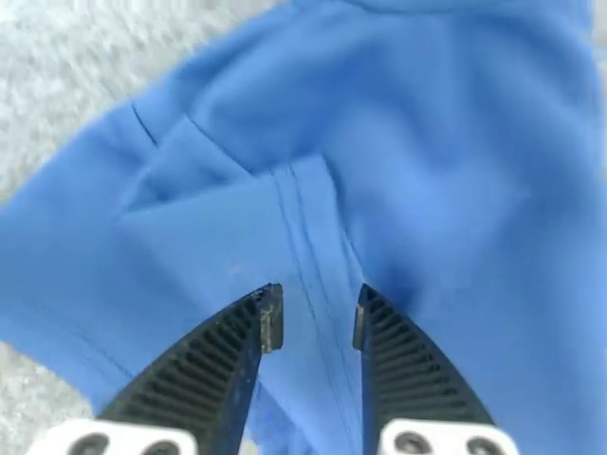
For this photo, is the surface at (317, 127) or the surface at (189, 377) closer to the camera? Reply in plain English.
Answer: From the camera's viewpoint, the closer of the surface at (317, 127) and the surface at (189, 377) is the surface at (189, 377).
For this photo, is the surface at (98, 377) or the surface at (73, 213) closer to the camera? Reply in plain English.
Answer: From the camera's viewpoint, the closer of the surface at (98, 377) and the surface at (73, 213) is the surface at (73, 213).
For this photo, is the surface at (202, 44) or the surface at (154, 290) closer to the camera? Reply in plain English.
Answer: From the camera's viewpoint, the closer of the surface at (202, 44) and the surface at (154, 290) is the surface at (202, 44).
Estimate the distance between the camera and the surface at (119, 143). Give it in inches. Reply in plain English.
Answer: The camera sees the surface at (119, 143) at a depth of 5.1 inches.
